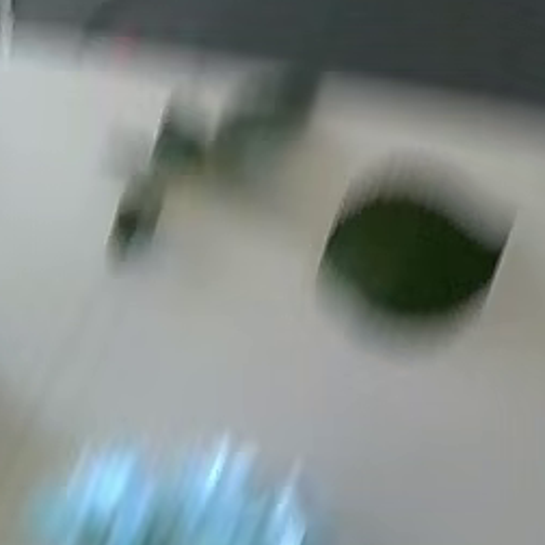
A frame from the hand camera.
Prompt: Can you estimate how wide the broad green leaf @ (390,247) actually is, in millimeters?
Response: about 86 millimeters

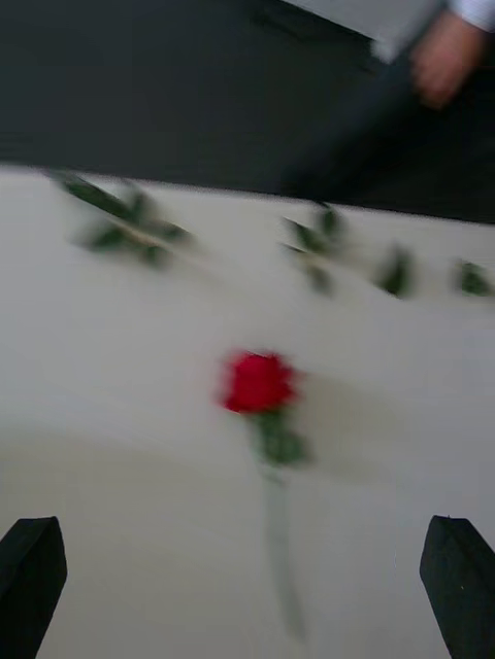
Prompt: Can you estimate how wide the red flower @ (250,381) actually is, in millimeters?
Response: about 70 millimeters

